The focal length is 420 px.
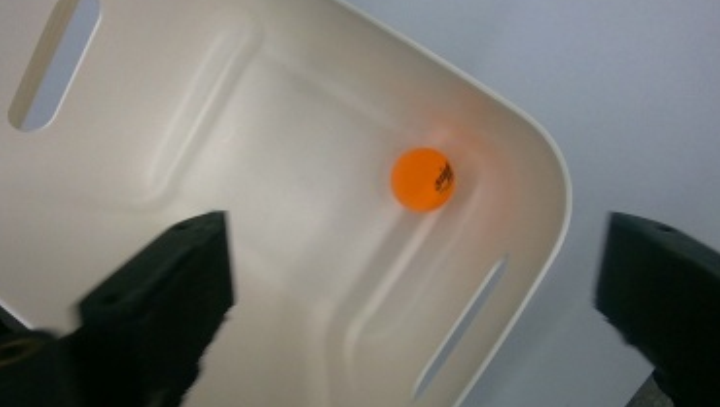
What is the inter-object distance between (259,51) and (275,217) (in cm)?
12.0

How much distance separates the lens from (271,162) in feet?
1.034

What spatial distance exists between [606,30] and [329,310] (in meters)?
0.268

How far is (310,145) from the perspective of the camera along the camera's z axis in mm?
308

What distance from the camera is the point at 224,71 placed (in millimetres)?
309

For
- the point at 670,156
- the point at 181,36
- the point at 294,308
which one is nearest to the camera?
the point at 670,156

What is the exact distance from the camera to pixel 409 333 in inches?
12.20

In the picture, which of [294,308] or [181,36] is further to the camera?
[294,308]

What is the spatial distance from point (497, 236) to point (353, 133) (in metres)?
0.123

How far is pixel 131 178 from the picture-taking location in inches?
12.30

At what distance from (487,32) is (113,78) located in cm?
24.0

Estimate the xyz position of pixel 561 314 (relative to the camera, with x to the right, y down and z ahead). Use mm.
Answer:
(139, 77, 285)

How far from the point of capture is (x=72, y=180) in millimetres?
274

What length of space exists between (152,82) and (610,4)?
0.993ft

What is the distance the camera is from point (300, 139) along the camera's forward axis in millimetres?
309

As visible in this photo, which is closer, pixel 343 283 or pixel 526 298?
pixel 526 298

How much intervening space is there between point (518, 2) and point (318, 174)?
0.585 feet

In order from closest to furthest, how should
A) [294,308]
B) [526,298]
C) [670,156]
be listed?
[526,298]
[670,156]
[294,308]

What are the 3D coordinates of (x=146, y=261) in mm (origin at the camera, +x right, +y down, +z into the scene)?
(-37, 10, 74)

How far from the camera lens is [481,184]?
0.283 meters

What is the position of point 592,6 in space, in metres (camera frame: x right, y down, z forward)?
(0.149, -0.126, 0.263)

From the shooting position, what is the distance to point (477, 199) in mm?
286
